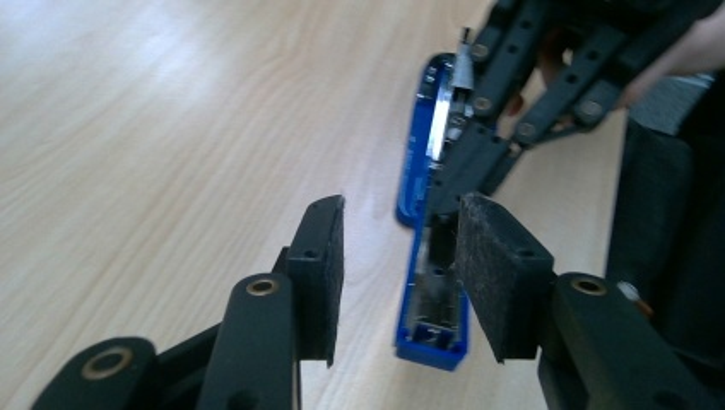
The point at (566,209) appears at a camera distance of 22 centimeters.
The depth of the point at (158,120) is 26 centimeters.
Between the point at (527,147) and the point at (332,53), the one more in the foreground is the point at (527,147).
